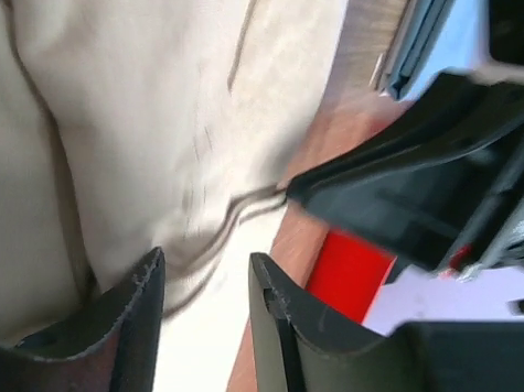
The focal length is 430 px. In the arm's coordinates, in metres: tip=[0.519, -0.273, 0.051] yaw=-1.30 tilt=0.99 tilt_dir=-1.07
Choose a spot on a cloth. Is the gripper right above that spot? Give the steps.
Cloth: at (78, 94)
Going straight down, the gripper lands at: (175, 237)
Offset right in the image ≈ -0.031 m
Offset up in the image ≈ 0.068 m
Image right, in the arm's axes = (cos(yaw), sin(yaw)) = (cos(-1.30), sin(-1.30)) = (0.267, -0.964)
Image up, in the arm's axes = (-sin(yaw), cos(yaw)) = (0.964, 0.267)
Move = offset right × image right + offset up × image up = -0.031 × (0.267, -0.964) + 0.068 × (0.964, 0.267) = (0.057, 0.048) m
Goal = tip + move = (0.519, -0.273) + (0.057, 0.048) = (0.576, -0.225) m
Length of the move = √(0.057² + 0.048²) = 0.075 m
Lined up (within 0.02 m)? 0.075 ≥ 0.02, so no
